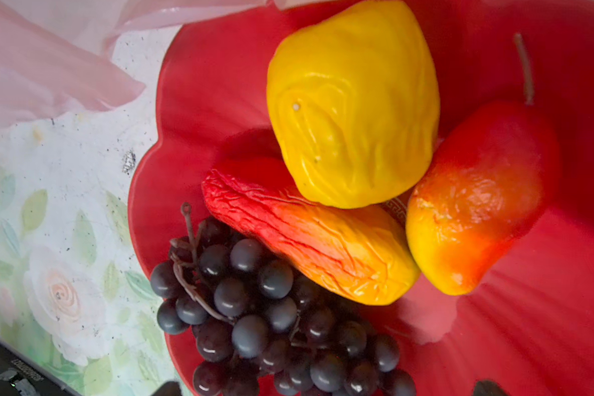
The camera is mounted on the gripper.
> Suppose the yellow lumpy fruit at (351, 103) and the red-orange stemmed fruit at (480, 196) switched positions. On which side of the yellow lumpy fruit at (351, 103) would the red-orange stemmed fruit at (480, 196) then be, left or right?
left
> With image x growing to the right, if the target is the wrinkled red-orange fruit at (308, 248) and the gripper is at the red-orange stemmed fruit at (480, 196), is the error (target x minus gripper x) negative or positive?
negative
